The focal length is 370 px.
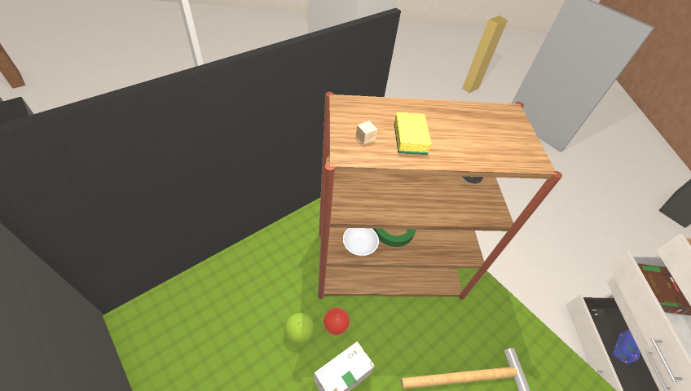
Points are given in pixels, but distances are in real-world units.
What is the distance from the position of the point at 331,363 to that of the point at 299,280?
0.28 metres

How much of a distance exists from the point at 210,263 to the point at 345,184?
0.52 metres

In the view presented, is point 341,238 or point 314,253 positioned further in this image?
point 314,253

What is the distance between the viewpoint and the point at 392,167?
2.145 ft

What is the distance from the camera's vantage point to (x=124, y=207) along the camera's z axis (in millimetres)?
835

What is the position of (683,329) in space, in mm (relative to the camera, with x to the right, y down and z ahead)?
(1274, 506, 1382)

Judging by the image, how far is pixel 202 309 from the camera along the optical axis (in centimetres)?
100.9

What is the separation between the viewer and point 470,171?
2.179 feet

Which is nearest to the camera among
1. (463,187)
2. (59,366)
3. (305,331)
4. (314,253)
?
(59,366)

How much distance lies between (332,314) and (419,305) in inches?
10.65

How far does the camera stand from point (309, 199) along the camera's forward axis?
4.343ft

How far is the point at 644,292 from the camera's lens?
1.36 m

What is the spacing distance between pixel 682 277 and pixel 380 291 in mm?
1150

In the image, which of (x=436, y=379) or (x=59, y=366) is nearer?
(x=59, y=366)

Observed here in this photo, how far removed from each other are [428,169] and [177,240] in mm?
737

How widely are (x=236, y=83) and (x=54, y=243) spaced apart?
518mm

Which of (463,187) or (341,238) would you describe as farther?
(341,238)

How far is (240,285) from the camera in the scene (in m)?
1.06

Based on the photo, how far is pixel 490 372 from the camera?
94.1 cm

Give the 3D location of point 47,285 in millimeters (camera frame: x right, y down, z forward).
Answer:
(-581, 176, 715)

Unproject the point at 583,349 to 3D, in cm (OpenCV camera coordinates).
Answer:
(111.8, 72.7, 172.5)

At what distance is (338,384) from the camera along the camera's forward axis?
2.774ft

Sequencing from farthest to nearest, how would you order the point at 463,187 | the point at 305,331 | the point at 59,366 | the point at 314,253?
the point at 314,253, the point at 305,331, the point at 463,187, the point at 59,366
